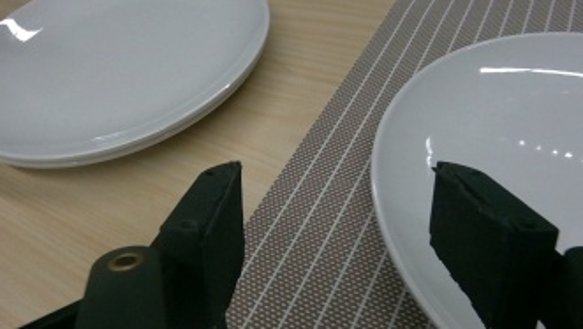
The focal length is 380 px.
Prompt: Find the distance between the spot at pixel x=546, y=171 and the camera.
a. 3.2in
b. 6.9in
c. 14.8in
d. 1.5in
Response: b.

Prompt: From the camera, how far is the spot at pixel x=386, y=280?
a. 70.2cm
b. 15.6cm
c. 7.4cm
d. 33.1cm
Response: b.

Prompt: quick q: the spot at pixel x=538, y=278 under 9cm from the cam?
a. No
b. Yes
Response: b.

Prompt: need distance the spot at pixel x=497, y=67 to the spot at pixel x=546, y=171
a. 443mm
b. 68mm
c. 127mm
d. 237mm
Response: b.

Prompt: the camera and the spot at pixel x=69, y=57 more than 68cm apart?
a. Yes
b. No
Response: b.

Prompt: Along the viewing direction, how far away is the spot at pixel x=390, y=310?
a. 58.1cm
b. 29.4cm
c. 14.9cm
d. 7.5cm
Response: c.

